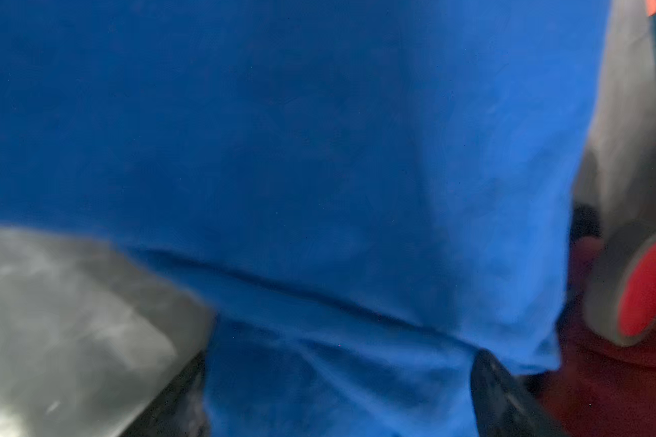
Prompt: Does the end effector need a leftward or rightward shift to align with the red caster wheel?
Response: right

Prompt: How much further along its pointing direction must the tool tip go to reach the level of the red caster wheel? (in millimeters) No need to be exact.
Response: 52

